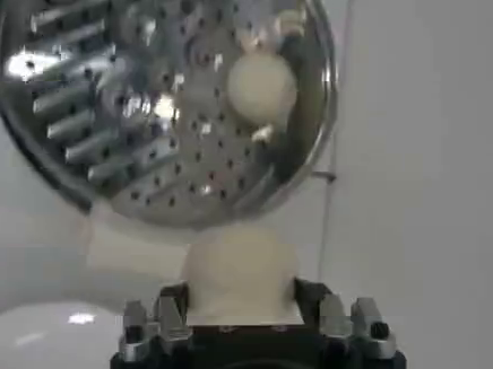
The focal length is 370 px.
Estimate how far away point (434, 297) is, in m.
0.412
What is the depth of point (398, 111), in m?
0.517
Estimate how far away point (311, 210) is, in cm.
58.4
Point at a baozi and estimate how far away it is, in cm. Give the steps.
Location: (260, 85)
Edges: (260, 126), (263, 52)
Size in the image = √((263 - 260)² + (126 - 52)²) = 74 px
Physical size ≈ 7.2 cm
Depth = focal length · physical size / size in the image = 370 · 7.2 / 74 = 36.0 cm
